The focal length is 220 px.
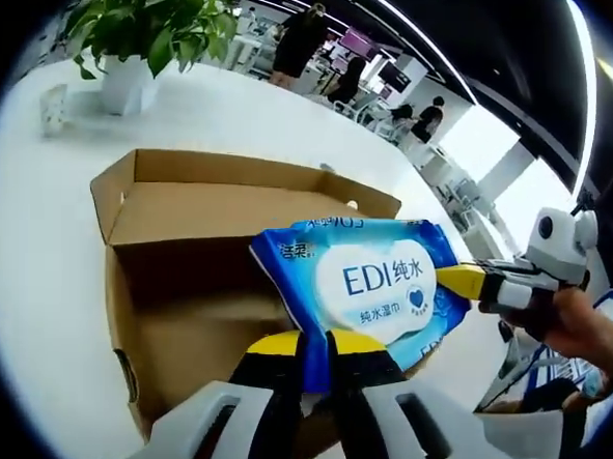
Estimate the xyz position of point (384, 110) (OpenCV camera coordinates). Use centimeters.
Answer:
(107.9, -170.5, 264.4)

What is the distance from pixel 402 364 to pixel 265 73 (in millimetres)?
3119

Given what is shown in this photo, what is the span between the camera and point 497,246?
5.075 ft

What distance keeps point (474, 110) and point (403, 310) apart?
6.388 m

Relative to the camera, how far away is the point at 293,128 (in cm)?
54.3

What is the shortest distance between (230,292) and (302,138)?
441mm

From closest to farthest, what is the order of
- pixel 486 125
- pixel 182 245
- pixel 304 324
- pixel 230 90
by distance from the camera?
pixel 304 324, pixel 182 245, pixel 230 90, pixel 486 125

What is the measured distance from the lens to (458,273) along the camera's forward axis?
0.151 metres

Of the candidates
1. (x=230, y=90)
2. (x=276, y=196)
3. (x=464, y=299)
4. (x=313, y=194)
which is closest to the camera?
(x=464, y=299)

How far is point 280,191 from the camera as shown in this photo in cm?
31.1

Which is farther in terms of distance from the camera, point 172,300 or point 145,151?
point 145,151

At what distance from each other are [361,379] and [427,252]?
0.144m

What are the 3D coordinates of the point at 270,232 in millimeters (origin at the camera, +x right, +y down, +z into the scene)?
(-20, 2, 123)

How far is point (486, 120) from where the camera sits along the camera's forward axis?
3508 millimetres

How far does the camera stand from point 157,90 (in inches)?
14.58

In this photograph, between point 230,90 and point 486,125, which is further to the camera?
point 486,125

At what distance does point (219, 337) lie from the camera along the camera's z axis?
0.563 feet

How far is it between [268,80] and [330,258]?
119.17 inches

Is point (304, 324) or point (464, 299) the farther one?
point (464, 299)

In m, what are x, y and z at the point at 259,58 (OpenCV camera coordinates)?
(-0.635, -2.206, 2.147)

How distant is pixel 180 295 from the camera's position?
6.92 inches

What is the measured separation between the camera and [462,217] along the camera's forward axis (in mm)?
3460

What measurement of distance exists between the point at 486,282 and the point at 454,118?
20.688ft
